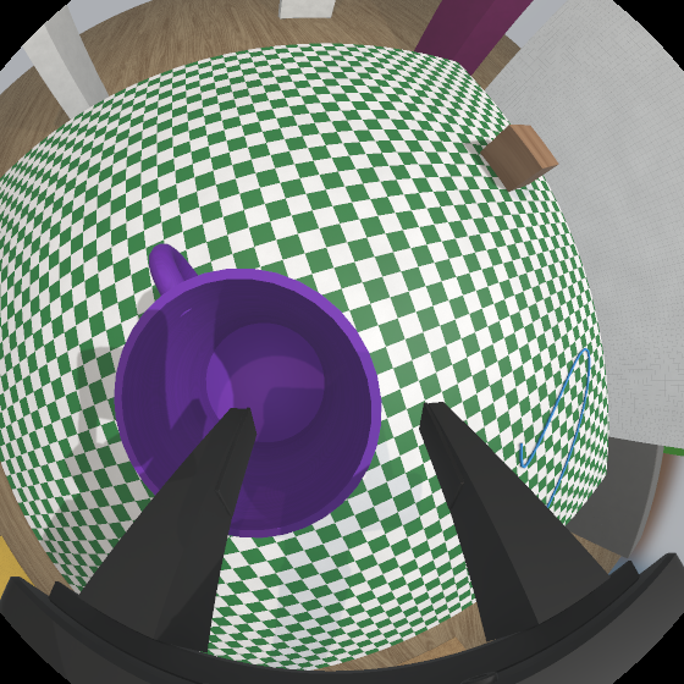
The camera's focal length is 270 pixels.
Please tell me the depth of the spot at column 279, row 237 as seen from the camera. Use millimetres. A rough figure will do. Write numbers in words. one hundred sixty-six millimetres
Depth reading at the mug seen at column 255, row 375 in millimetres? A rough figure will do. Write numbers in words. one hundred fifty-four millimetres
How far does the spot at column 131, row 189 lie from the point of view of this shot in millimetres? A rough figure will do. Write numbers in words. one hundred forty-three millimetres
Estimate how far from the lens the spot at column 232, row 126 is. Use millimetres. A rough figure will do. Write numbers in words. one hundred sixty-two millimetres
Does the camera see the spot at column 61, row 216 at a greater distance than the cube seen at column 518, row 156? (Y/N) N
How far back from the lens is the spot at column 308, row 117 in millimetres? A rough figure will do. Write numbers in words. one hundred seventy-six millimetres
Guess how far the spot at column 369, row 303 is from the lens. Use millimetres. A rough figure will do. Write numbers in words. one hundred seventy-five millimetres
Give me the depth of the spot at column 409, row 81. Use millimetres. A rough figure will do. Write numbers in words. two hundred six millimetres
